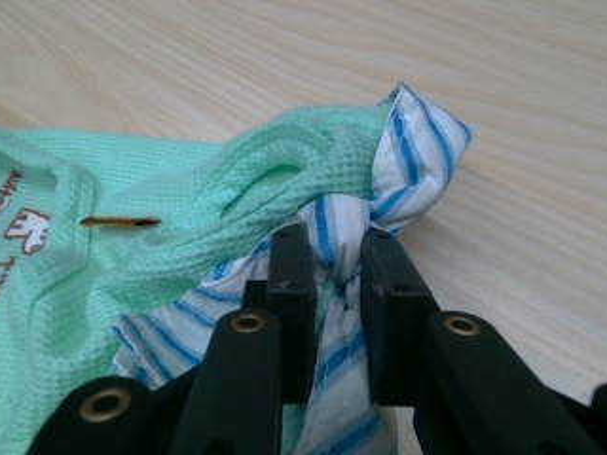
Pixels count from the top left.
depth at the point at column 363, row 423:
8 centimetres
greater camera distance (the point at column 190, row 44, the point at column 473, row 97):
the point at column 190, row 44
nearest pick (the point at column 205, row 25, the point at column 110, row 150):
the point at column 110, row 150
depth to the point at column 67, row 245:
17 centimetres
